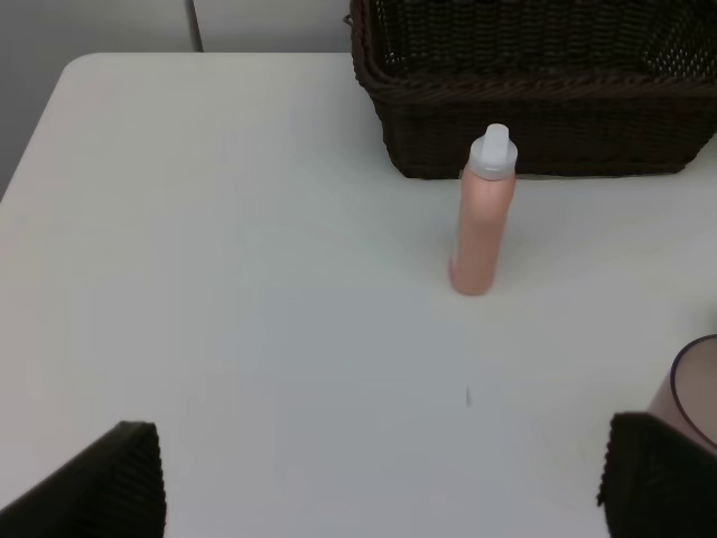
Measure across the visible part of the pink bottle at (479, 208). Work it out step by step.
True size: about 2.9 cm
Endpoints: (460, 206), (508, 212)
Apparent size = sqrt((508 - 460)^2 + (212 - 206)^2) = 48 px
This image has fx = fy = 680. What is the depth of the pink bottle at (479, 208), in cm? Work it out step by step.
Distance from the camera = focal length * true size / apparent size = 680 * 2.9 / 48 = 41.1 cm
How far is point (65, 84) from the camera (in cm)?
62.3
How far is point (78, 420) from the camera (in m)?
0.40
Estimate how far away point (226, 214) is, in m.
0.52
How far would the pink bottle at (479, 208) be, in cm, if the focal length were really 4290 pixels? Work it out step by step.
Distance from the camera = focal length * true size / apparent size = 4290 * 2.9 / 48 = 259.2 cm
